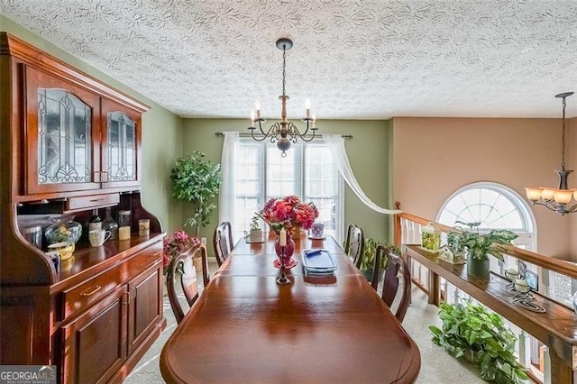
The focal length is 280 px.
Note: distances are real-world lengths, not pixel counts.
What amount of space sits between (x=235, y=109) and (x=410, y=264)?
3256 mm

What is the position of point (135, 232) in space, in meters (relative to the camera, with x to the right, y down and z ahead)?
(-1.42, 0.37, 2.62)

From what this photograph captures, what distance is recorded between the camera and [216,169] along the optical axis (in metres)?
4.34

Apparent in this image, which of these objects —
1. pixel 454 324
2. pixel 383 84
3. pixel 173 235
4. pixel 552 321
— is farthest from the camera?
pixel 173 235

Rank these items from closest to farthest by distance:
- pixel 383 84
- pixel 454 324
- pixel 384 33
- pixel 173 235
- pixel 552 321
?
pixel 552 321 < pixel 384 33 < pixel 454 324 < pixel 383 84 < pixel 173 235

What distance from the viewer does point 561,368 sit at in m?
1.50

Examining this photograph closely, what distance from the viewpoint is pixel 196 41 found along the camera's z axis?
7.04ft

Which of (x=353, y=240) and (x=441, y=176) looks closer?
(x=353, y=240)

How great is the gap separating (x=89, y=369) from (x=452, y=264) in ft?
9.36

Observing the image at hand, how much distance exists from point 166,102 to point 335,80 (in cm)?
229

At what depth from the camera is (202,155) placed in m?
4.46

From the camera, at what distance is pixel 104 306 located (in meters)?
1.78

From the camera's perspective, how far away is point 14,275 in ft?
4.51

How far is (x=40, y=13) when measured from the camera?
1781 mm

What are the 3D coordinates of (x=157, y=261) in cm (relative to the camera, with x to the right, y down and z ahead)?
(-119, 63, 256)

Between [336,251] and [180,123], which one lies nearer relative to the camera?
[336,251]

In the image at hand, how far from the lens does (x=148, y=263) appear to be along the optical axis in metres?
2.38

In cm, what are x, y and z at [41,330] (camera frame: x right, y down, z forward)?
(-122, 68, 139)

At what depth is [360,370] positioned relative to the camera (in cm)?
98

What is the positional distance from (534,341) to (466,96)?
9.70 feet

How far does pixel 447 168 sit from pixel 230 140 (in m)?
3.62

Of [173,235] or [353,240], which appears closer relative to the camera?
[353,240]

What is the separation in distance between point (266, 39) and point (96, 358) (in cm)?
240
